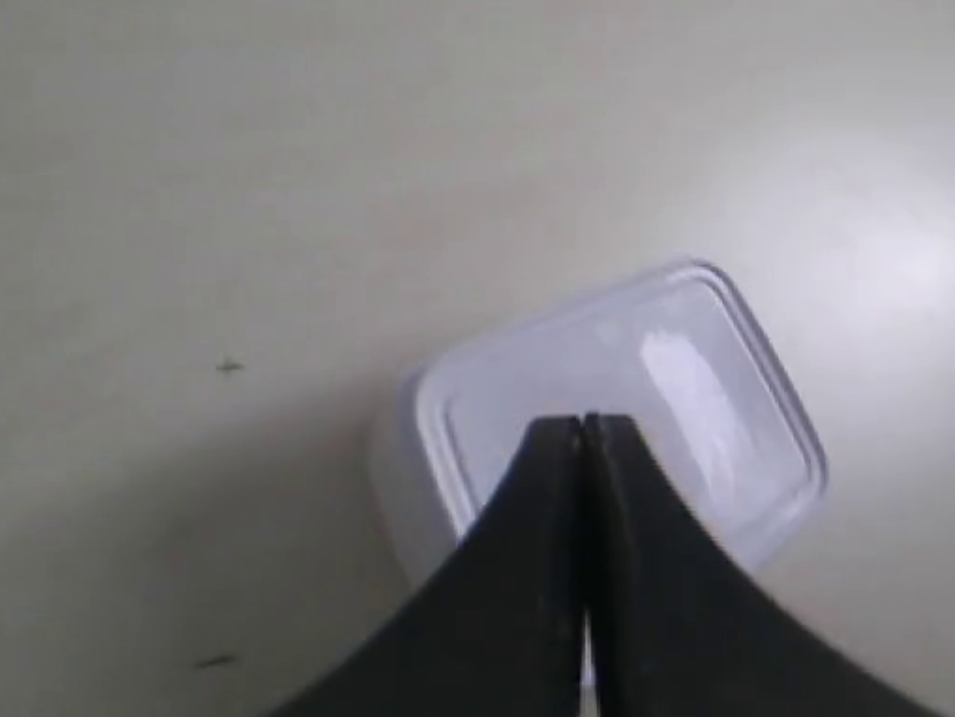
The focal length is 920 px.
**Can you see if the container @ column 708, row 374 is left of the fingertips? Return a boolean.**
False

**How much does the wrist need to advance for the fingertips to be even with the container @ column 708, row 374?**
Around 0.262 m

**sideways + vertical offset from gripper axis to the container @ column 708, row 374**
Right: 0.058 m, then down: 0.129 m

